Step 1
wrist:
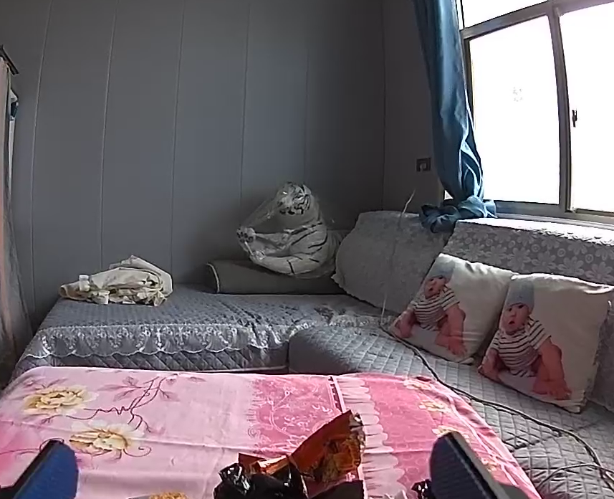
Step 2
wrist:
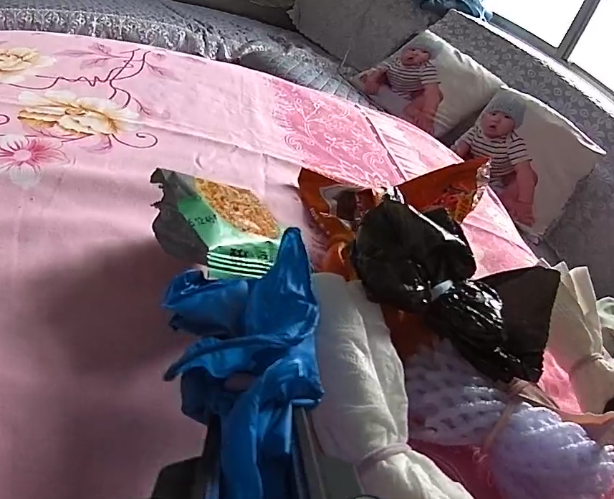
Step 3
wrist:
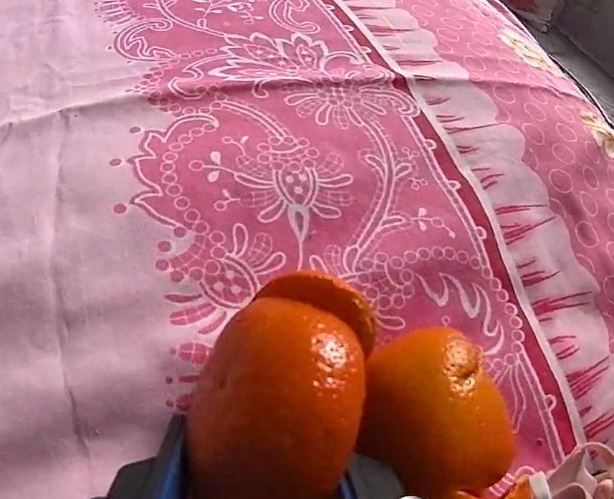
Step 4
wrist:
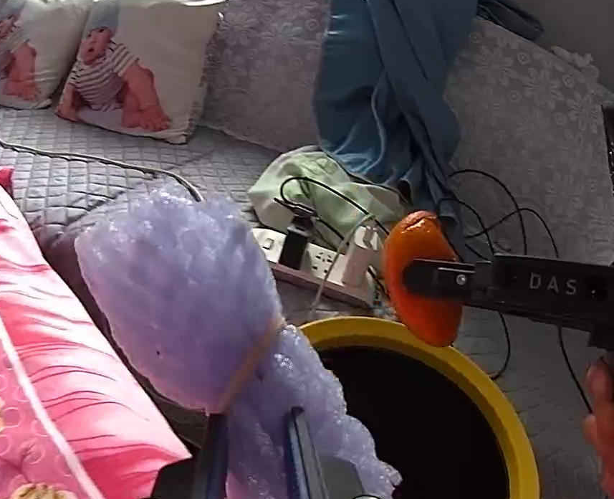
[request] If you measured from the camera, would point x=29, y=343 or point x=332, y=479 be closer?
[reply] Point x=332, y=479.
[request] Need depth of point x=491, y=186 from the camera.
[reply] 0.93 m.
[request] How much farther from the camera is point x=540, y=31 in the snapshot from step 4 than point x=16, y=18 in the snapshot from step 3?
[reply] 0.75 m.
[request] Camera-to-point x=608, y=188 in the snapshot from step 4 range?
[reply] 0.85 m.
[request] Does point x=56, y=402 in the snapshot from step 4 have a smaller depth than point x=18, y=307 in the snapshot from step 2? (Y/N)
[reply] N.
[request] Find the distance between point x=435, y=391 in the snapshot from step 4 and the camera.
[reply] 0.41 m.
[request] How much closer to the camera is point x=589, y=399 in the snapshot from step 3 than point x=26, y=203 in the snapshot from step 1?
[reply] 1.93 m.
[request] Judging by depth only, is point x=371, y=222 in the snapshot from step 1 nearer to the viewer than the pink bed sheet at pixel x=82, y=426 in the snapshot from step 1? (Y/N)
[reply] N.
